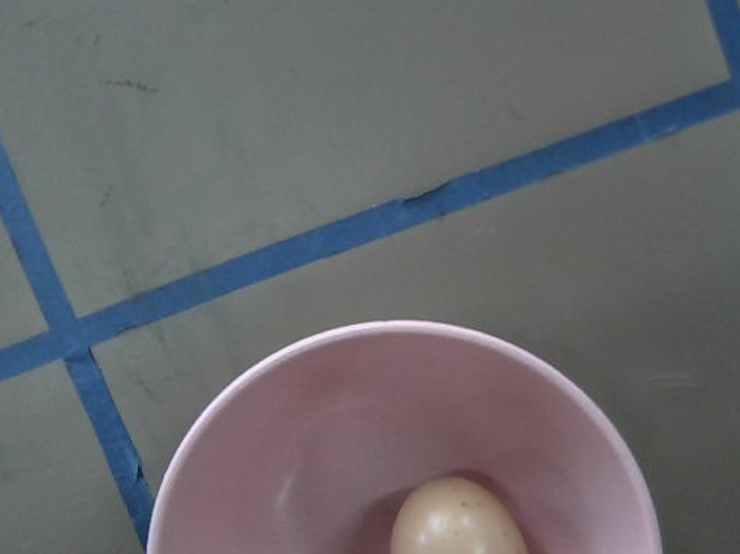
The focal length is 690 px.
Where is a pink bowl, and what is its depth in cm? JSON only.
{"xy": [288, 479], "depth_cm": 22.7}
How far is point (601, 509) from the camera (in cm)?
19.5
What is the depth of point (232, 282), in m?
0.23
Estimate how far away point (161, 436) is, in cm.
23.5
